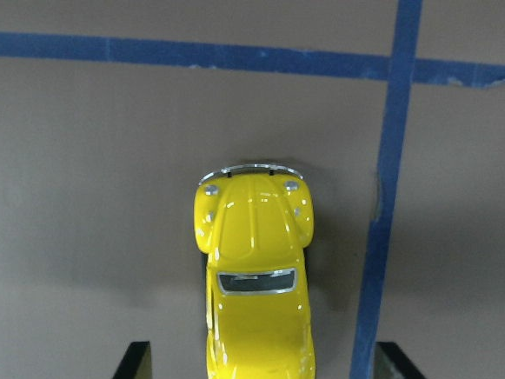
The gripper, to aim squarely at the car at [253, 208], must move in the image up.
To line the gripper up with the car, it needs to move 0.3 cm left.
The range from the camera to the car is 15.3 cm.
